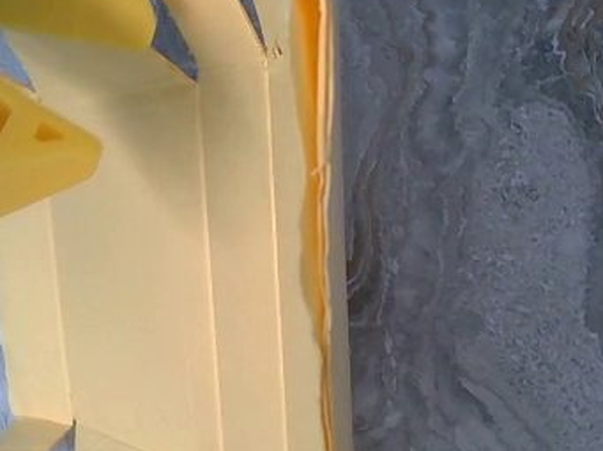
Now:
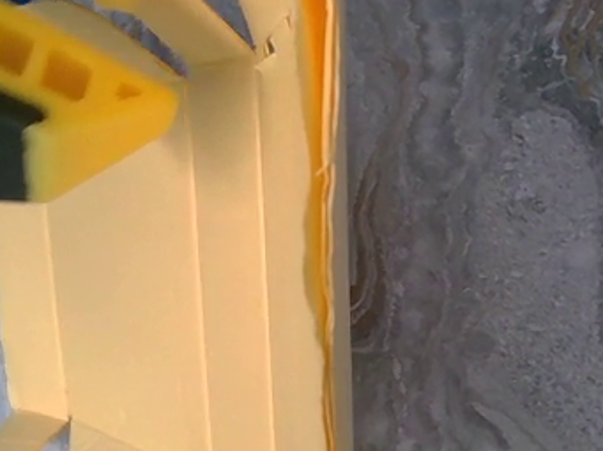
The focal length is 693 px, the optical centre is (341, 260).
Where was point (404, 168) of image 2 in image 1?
[404, 151]
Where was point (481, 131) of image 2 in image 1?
[481, 119]
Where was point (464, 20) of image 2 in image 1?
[469, 12]
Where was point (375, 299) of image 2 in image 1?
[370, 276]
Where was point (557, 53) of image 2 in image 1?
[557, 49]
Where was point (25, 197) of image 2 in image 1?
moved
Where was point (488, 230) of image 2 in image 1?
[483, 214]
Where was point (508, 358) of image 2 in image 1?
[496, 337]
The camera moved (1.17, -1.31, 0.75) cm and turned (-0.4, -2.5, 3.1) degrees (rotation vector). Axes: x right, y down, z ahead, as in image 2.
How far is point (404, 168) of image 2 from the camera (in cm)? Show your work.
Same point in image 1: (404, 151)
Lens distortion: small
Without the rotation = (404, 151) rotated by (0.4, 2.5, -3.1) degrees = (429, 141)
Parallax in y = 141 - 168 = -27 px
Pixels from centre = 141 - 260 = -119 px
Depth = (focal length × move down - pixels from centre × move ahead) / parallax = (693 × (-1.31) - (-119) × 0.75) / (-27) = (-907.83 - (-89.25)) / (-27) = -818.58 / (-27) = 30.3 cm
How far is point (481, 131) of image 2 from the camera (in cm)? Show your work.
Same point in image 1: (481, 119)
Lens distortion: small
Without the rotation = (481, 119) rotated by (0.4, 2.5, -3.1) degrees = (505, 104)
Parallax in y = 104 - 131 = -27 px
Pixels from centre = 104 - 260 = -156 px
Depth = (focal length × move down - pixels from centre × move ahead) / parallax = (693 × (-1.31) - (-156) × 0.75) / (-27) = (-907.83 - (-117)) / (-27) = -790.83 / (-27) = 29.3 cm
